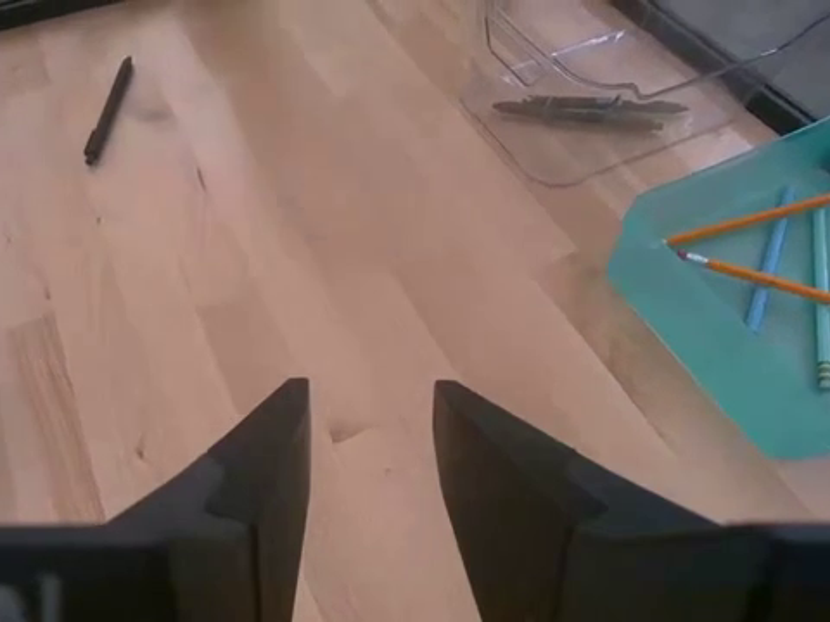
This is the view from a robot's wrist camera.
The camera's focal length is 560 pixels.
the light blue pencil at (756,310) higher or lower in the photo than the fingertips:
higher
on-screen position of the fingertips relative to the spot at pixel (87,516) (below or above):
above
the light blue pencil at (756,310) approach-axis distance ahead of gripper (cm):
27
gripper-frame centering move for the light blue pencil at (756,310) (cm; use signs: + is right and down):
(29, 8)
